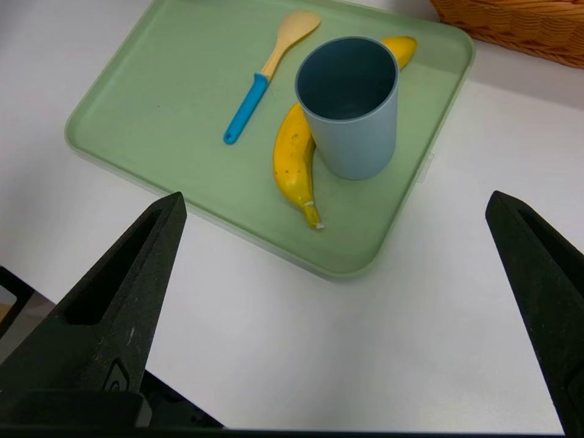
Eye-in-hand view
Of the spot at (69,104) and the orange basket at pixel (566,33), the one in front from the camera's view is the orange basket at pixel (566,33).
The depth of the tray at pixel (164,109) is 436 millimeters.
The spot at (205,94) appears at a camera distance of 430 millimeters.
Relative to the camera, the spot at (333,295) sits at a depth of 327 millimeters.
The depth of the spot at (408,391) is 289 millimeters.
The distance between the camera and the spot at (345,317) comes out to 318 millimeters.
